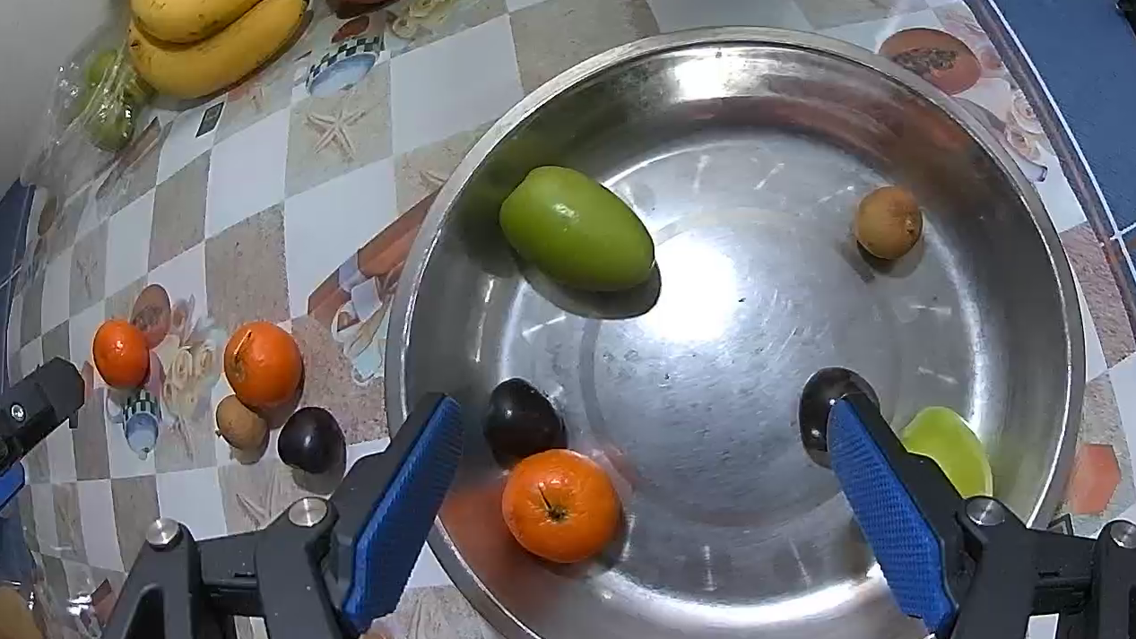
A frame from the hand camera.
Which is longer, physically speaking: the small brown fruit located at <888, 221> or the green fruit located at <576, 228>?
the green fruit
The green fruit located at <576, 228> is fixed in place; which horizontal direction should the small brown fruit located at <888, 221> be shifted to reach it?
left
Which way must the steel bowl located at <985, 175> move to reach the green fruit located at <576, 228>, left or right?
left
